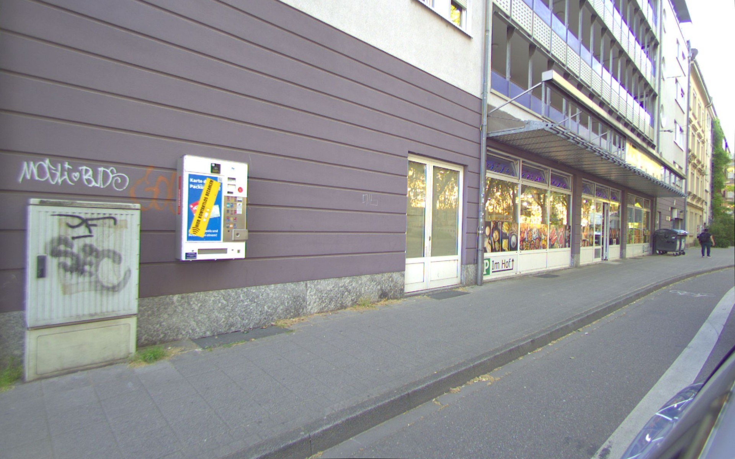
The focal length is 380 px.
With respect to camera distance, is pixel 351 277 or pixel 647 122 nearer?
pixel 351 277

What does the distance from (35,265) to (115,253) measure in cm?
54

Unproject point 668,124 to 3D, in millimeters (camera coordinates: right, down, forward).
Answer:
(18642, -5894, 23121)

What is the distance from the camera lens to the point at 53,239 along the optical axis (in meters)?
3.03

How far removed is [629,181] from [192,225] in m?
18.8

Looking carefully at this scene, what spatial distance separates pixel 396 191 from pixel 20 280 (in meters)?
4.77

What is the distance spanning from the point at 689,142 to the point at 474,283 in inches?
1272

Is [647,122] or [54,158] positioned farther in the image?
[647,122]

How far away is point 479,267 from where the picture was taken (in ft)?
26.9

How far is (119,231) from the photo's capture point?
3358mm

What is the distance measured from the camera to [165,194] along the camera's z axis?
3.90m

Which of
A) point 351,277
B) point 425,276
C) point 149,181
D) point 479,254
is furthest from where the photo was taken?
point 479,254

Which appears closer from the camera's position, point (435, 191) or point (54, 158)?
point (54, 158)

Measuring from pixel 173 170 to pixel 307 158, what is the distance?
171 centimetres

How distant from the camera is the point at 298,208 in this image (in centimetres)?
501

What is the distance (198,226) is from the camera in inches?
152

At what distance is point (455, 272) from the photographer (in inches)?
308

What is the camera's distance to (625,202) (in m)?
16.9

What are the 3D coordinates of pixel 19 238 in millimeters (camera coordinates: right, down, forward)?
(-2834, 102, 3142)

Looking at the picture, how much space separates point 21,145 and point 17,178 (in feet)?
0.90

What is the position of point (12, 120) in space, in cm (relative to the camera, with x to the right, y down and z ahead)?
(-285, -82, 309)

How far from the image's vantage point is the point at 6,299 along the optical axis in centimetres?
308

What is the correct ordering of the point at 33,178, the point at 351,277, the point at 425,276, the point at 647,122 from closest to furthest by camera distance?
the point at 33,178 → the point at 351,277 → the point at 425,276 → the point at 647,122
